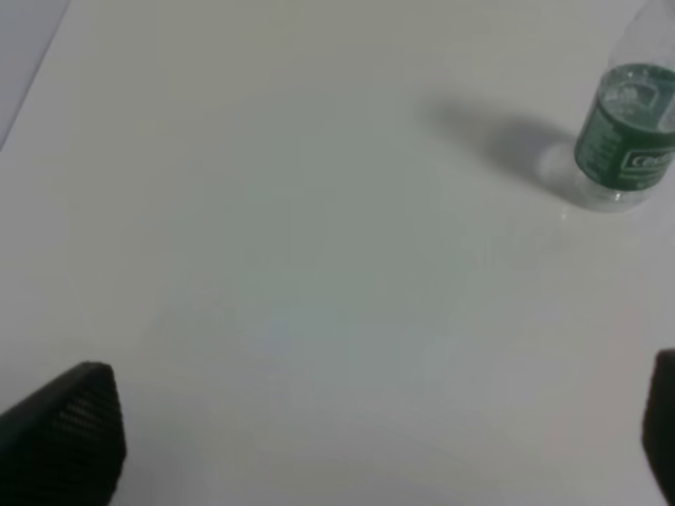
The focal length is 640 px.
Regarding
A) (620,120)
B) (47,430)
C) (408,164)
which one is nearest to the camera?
(47,430)

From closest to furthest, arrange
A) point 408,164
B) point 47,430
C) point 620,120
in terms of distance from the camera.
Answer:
point 47,430 → point 620,120 → point 408,164

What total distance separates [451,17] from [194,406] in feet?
1.313

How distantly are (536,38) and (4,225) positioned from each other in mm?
430

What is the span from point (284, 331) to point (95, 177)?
18.3 centimetres

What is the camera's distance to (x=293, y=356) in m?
0.360

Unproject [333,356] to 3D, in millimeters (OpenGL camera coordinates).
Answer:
(-5, -56, -360)

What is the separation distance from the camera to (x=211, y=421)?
33.6 centimetres

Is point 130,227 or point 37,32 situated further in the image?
point 37,32

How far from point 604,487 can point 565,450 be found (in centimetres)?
2.4

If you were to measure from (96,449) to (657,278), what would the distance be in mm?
368

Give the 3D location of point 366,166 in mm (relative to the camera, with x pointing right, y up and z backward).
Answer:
(16, 64, -449)

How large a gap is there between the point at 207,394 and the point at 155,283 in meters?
0.084

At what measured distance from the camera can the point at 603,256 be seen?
404 mm

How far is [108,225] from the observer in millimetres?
417

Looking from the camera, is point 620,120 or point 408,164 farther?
point 408,164

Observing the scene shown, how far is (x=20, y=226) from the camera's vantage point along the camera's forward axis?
0.415 metres

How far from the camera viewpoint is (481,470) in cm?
32.2

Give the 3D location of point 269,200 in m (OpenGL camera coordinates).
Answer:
(-0.050, 0.038, -0.430)

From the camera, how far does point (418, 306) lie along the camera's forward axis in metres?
0.381

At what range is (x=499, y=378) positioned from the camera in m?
0.353

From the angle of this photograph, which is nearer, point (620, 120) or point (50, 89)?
point (620, 120)

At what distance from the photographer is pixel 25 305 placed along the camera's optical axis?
0.377 m
